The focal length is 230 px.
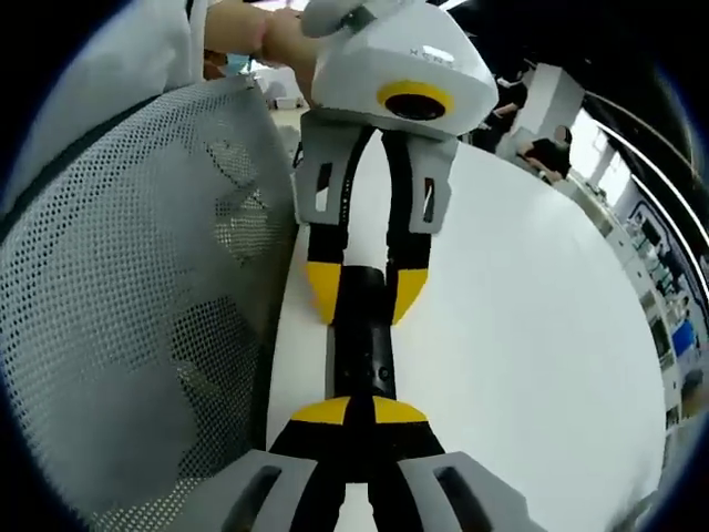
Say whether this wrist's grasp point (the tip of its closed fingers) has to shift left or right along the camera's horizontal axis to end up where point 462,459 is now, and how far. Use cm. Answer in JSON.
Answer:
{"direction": "right", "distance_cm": 2.0}

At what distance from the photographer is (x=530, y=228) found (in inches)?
13.33

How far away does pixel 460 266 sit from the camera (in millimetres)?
235

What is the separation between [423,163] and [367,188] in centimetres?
18.1

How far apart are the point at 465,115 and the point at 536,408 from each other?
237mm

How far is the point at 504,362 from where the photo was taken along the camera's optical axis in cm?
17.2

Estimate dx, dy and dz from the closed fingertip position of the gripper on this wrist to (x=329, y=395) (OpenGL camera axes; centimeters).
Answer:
(-2.8, -1.7, -1.0)

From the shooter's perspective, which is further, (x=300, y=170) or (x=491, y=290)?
(x=491, y=290)

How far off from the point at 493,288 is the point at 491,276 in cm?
1.8

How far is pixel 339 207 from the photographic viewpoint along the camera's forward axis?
13.4 cm

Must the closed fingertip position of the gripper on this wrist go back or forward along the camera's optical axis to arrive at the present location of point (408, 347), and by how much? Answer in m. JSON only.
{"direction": "forward", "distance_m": 0.044}

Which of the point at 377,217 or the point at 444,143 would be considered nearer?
the point at 444,143

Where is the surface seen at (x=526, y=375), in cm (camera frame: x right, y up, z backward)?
(16.3, -8.8, -16.6)

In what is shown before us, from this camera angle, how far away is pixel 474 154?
561 millimetres

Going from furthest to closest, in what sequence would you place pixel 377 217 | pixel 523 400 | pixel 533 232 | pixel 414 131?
pixel 533 232
pixel 377 217
pixel 523 400
pixel 414 131

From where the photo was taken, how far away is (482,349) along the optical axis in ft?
0.58

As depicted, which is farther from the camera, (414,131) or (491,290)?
(491,290)

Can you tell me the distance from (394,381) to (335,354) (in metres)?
0.04

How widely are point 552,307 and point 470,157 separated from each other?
0.48 metres

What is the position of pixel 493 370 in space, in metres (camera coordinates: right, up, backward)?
(0.119, -0.076, -0.167)

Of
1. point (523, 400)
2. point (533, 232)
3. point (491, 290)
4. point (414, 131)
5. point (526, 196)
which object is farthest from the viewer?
point (526, 196)

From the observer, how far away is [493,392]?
0.15 meters

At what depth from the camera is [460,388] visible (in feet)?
0.51

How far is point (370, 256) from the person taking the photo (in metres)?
0.22

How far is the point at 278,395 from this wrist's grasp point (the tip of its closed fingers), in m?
0.07

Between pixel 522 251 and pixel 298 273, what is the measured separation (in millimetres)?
315

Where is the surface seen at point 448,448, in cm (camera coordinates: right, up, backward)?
(6.5, -11.7, -12.6)
